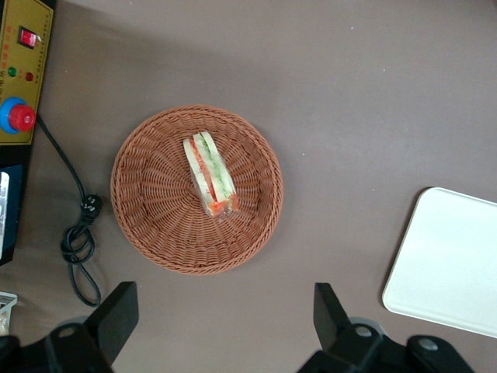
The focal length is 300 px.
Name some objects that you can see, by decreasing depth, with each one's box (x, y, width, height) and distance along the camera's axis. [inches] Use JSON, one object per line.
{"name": "white tray", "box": [383, 188, 114, 149], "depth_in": 23.7}
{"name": "black power cord", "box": [37, 115, 66, 192], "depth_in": 22.5}
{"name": "brown wicker basket", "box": [111, 106, 172, 169], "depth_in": 22.0}
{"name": "yellow control box", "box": [0, 0, 54, 145], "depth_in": 17.9}
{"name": "wrapped sandwich", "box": [183, 132, 55, 85], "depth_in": 17.8}

